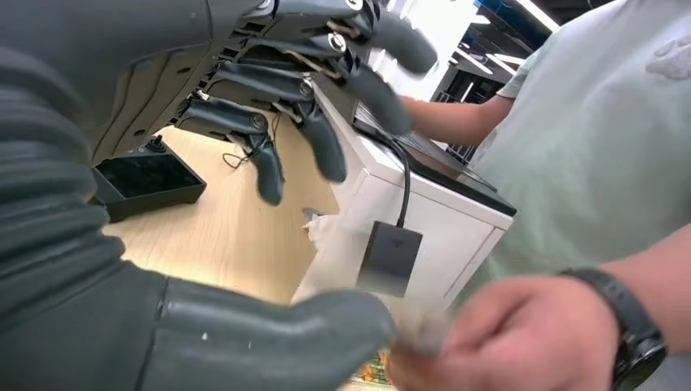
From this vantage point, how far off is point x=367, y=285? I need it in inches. 14.4 inches.
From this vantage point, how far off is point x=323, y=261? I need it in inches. 16.7 inches.
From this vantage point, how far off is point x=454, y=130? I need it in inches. 30.4 inches.
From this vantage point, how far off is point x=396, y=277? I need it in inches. 14.7 inches.
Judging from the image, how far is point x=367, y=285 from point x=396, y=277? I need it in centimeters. 3.3 centimeters.
